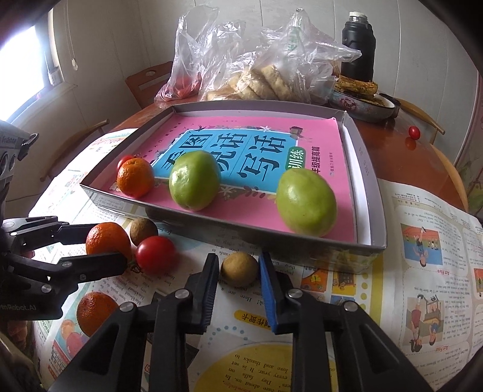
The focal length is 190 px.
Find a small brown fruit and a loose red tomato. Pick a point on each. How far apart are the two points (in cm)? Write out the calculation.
Small brown fruit: at (239, 269), depth ≈ 10.8 cm
Loose red tomato: at (155, 254), depth ≈ 11.5 cm
Gap across the image ≈ 5.8 cm
Depth gap = 11.5 - 10.8 = 0.7 cm
Total distance = sqrt(gap across the image^2 + depth gap^2) = sqrt(5.8^2 + 0.7^2) = 5.8 cm
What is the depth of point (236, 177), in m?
0.177
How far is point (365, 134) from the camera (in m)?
0.249
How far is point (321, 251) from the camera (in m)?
0.101
